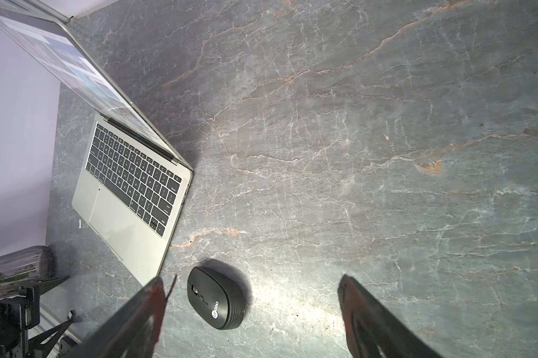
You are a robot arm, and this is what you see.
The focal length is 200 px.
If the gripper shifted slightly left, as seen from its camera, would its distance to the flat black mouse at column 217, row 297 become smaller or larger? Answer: smaller
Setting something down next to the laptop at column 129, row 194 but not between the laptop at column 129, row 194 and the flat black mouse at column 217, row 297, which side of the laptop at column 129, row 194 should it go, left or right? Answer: left
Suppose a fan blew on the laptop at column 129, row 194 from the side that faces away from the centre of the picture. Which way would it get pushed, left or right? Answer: right
